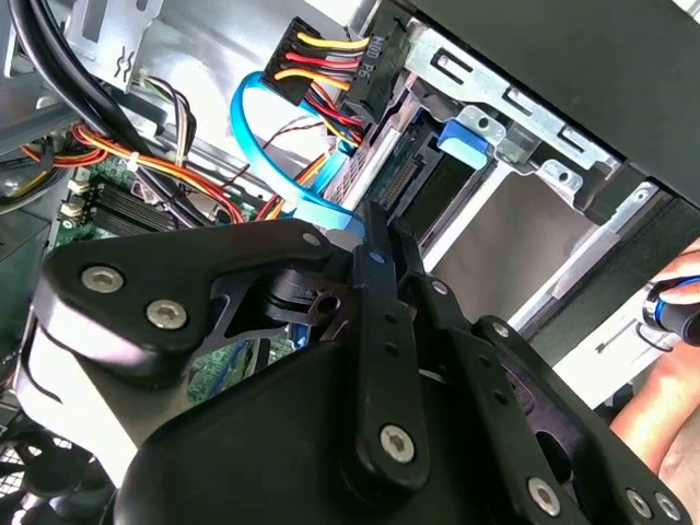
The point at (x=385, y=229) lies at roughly 14cm from the camera.
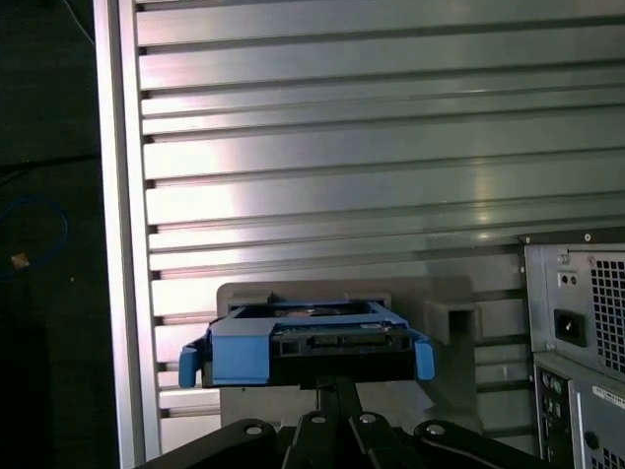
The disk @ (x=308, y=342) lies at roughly 18cm from the camera.
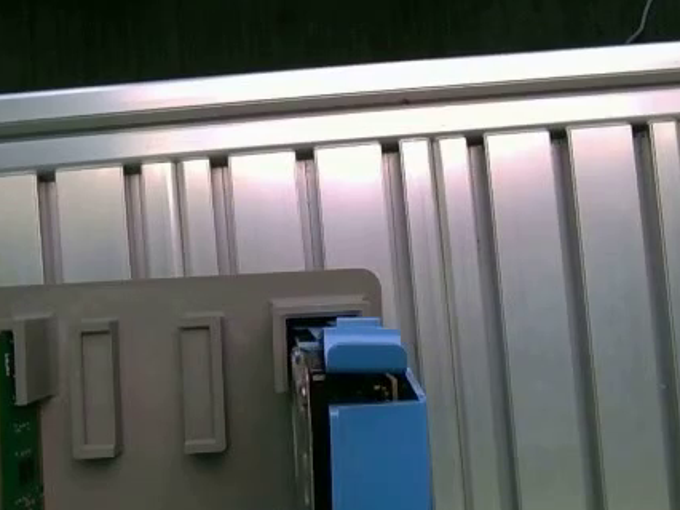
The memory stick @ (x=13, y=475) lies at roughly 25cm from the camera.
